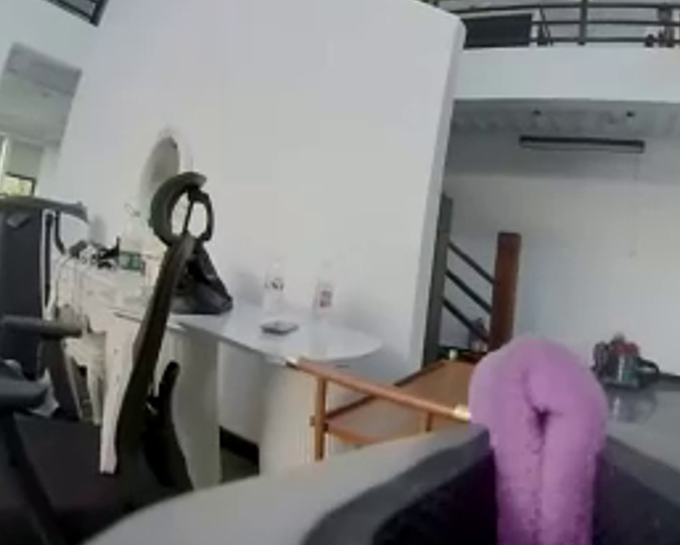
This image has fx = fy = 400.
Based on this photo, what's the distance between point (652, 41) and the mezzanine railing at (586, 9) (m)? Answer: Approximately 0.61 m.
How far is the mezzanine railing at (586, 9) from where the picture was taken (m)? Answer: Approximately 2.32 m.
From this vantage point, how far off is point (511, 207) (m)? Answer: Approximately 3.82 m.
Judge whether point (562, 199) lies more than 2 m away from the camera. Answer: Yes.
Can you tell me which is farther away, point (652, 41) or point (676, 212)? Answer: Point (676, 212).
